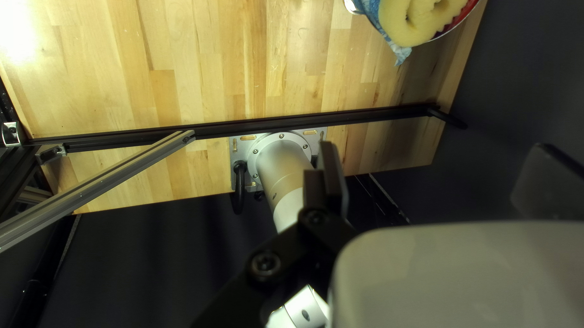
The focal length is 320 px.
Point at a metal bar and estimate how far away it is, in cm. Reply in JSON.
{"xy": [104, 140], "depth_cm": 50.2}
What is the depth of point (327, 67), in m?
0.554
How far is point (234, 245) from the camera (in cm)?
79.7
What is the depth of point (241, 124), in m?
0.560
